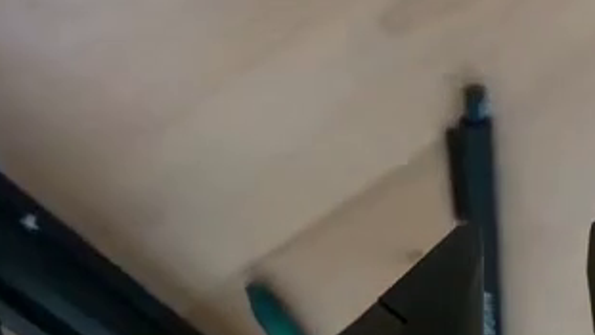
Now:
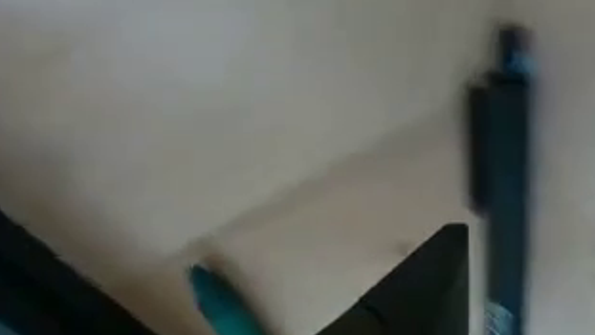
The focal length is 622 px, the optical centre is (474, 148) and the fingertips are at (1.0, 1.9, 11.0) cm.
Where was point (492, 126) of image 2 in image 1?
[466, 156]
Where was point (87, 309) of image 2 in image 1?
[169, 327]
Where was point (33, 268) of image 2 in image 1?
[129, 297]
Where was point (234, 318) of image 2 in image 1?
[280, 323]
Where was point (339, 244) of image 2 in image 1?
[357, 256]
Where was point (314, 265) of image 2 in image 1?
[339, 274]
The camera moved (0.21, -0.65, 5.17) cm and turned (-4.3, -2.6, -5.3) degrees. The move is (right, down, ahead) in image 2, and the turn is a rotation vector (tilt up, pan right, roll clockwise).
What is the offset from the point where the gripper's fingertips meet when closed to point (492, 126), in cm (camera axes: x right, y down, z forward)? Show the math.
Match in image 1: (466, 156)
Lens distortion: small
With the camera's turn undone = (466, 156) rotated by (4.3, 2.6, 5.3) degrees = (496, 110)
Shift in y = 110 - 126 = -16 px
Pixels from centre = 110 - 148 = -38 px
Depth = (focal length · move down - pixels from centre · move ahead) / shift = (622 · (-0.65) - (-38) · 5.17) / (-16) = (-404.3 - (-196.46)) / (-16) = -207.84 / (-16) = 13.0 cm
Right of the camera = (x - centre x) · depth / focal length = (492 - 474) · 13.0 / 622 = 0.4 cm
Down from the camera = (y - centre y) · depth / focal length = (126 - 148) · 13.0 / 622 = -0.5 cm
Offset = (right, down, depth) - fingertips = (0.4, -0.5, 13.0) - (1.0, 1.9, 11.0) = (-0.6, -2.4, 2.0) cm
Is that point where the fingertips would close? no
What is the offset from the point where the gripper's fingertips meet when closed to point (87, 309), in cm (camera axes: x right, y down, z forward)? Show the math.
Match in image 1: (169, 327)
Lens distortion: small
With the camera's turn undone = (169, 327) rotated by (4.3, 2.6, 5.3) degrees = (196, 248)
Shift in x = 196 - 87 = 109 px
Pixels from centre = 196 - 474 = -278 px
Depth = (focal length · move right - pixels from centre · move ahead) / shift = (622 · 0.21 - (-278) · 5.17) / 109 = (130.62 - (-1437.26)) / 109 = 1567.88 / 109 = 14.4 cm
Right of the camera ≈ -9.1 cm
Down from the camera ≈ 3.8 cm
Offset = (right, down, depth) - fingertips = (-9.1, 3.8, 14.4) - (1.0, 1.9, 11.0) = (-10.1, 1.9, 3.4) cm
Is that point where the fingertips would close? no
